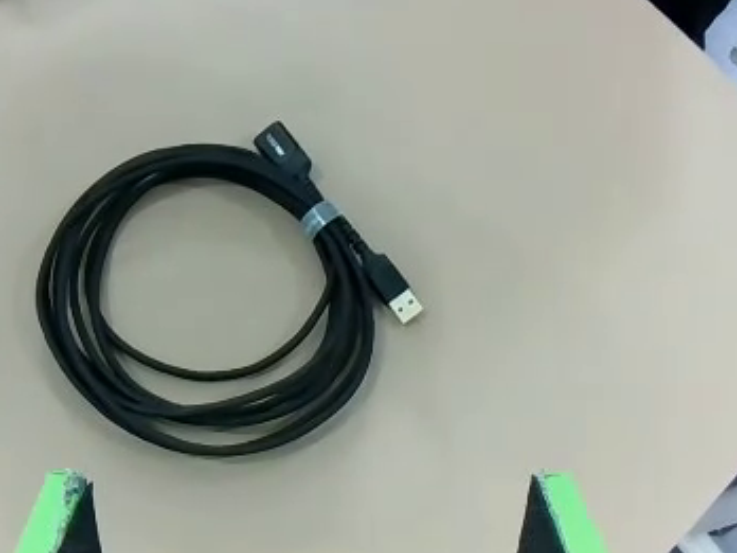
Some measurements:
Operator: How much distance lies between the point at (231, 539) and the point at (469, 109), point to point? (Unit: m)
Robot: Around 0.260 m, point to point.
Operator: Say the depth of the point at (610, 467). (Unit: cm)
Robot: 34.5 cm, roughly.
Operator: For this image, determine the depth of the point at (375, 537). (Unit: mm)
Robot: I'd estimate 317 mm.
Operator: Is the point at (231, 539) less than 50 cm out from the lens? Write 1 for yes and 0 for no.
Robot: 1
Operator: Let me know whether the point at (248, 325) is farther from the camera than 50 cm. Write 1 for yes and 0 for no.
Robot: 0
